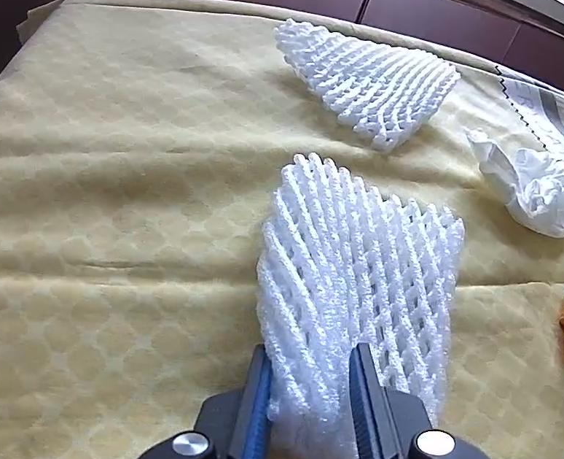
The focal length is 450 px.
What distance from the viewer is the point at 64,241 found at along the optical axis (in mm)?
142

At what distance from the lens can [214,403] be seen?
9.4 cm

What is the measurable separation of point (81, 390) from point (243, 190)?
10.1 centimetres

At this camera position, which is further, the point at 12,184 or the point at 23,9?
the point at 23,9

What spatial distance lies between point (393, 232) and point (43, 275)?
0.121m

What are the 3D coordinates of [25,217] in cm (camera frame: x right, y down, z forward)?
(-9.2, -0.5, 14.3)

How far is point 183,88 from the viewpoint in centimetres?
22.2

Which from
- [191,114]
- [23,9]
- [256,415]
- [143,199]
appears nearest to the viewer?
[256,415]

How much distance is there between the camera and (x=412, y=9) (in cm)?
59.3

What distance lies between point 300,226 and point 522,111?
30.8 centimetres

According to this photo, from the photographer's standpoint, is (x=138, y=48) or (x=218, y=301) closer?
(x=218, y=301)

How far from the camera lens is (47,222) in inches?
5.71

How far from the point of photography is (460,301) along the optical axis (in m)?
0.171

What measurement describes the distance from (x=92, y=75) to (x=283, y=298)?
165 mm

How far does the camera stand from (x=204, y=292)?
0.474 feet

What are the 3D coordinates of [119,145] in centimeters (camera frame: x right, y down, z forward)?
(-6.7, -3.5, 17.5)

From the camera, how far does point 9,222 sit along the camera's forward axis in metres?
0.140

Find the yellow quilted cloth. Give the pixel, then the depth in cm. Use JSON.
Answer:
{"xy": [50, 225], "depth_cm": 14.5}

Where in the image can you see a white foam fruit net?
[355,284]
